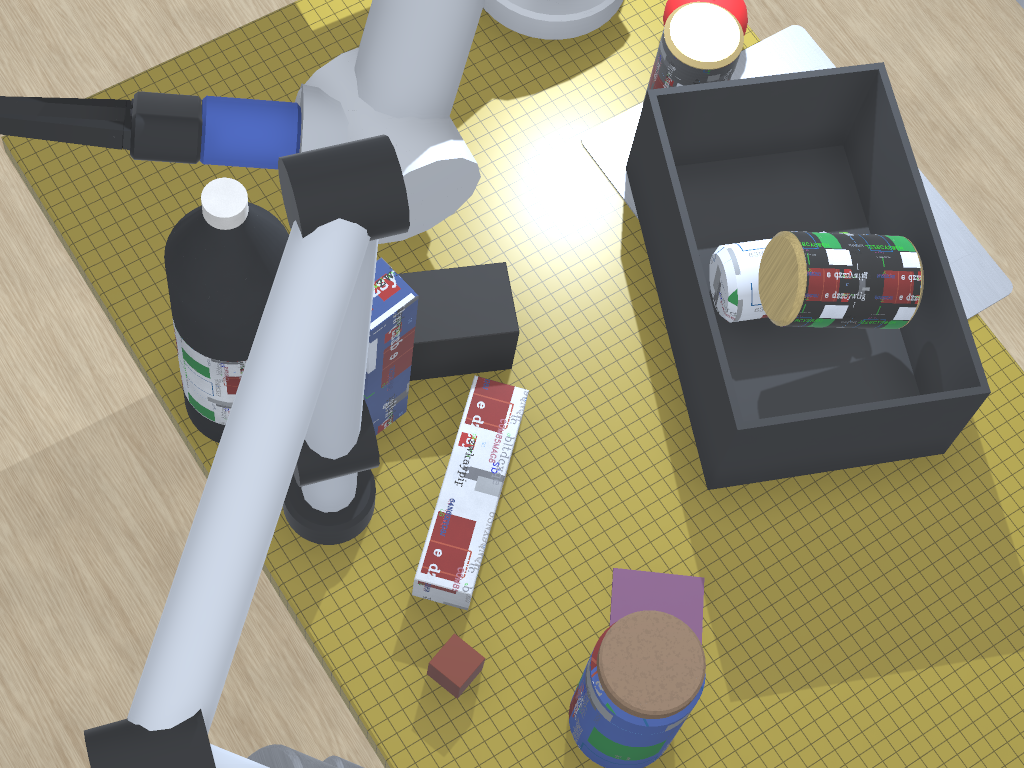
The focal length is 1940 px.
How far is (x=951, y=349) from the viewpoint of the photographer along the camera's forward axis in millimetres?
1511

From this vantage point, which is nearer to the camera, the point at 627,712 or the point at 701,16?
the point at 627,712

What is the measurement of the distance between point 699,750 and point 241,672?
35.19 inches

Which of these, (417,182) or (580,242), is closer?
(417,182)

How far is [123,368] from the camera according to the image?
236.6 cm

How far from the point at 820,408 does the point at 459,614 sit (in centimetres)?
34.4

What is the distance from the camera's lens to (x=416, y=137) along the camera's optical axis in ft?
4.888

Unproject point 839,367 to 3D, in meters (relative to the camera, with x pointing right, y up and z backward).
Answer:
(0.269, 0.014, -1.593)

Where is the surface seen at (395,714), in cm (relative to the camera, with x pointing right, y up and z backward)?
(-8.7, -24.6, -144.1)

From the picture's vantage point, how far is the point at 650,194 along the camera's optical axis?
1586 millimetres

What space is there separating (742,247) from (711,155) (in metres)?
0.125

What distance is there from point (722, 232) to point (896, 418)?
251 millimetres

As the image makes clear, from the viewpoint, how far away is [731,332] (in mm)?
1597

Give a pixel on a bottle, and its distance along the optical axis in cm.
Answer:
[219, 295], 130.1 cm

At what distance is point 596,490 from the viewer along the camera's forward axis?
5.026ft

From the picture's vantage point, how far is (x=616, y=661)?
131.5 centimetres

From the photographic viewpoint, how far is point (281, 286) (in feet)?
3.348

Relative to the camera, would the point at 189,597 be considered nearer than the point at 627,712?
Yes
